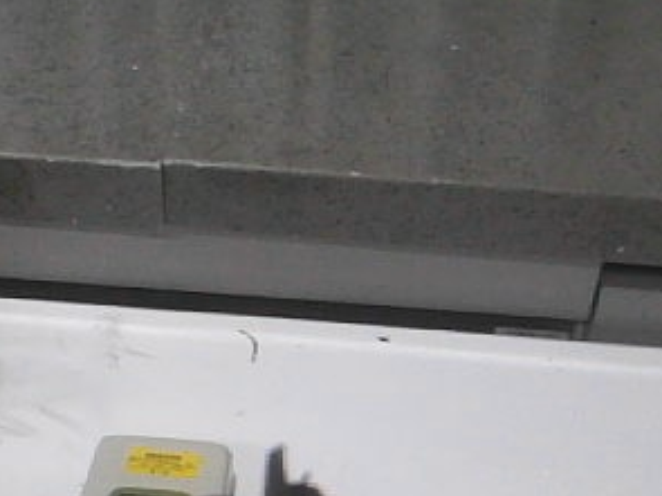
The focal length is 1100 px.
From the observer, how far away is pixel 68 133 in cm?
56.0

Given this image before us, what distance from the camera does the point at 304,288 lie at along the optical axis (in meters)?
0.595

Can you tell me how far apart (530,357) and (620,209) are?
0.092 meters

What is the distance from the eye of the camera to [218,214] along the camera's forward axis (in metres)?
0.554

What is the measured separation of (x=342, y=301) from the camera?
599 mm

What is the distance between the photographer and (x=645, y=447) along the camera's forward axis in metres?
0.530

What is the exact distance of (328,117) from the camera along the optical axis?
0.590 meters

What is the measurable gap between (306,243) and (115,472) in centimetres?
18.2

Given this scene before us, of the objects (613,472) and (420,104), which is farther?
(420,104)

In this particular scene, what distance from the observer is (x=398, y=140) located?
572 mm

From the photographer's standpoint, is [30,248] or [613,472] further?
[30,248]

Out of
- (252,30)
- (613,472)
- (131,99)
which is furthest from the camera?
(252,30)

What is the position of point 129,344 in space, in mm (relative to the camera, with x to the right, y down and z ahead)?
(-105, 50, 567)

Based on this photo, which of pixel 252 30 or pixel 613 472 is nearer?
pixel 613 472

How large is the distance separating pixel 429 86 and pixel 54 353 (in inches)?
9.99

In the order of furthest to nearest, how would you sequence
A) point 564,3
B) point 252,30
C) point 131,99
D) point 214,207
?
point 564,3
point 252,30
point 131,99
point 214,207

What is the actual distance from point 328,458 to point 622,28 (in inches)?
14.07

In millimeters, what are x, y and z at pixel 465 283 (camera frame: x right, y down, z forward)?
(70, 19, 589)

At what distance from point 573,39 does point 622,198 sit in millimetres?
187

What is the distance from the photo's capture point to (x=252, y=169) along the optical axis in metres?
0.541

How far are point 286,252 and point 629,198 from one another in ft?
0.561

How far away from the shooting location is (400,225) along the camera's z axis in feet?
1.811

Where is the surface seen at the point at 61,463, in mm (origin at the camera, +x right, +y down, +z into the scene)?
(-123, 98, 494)
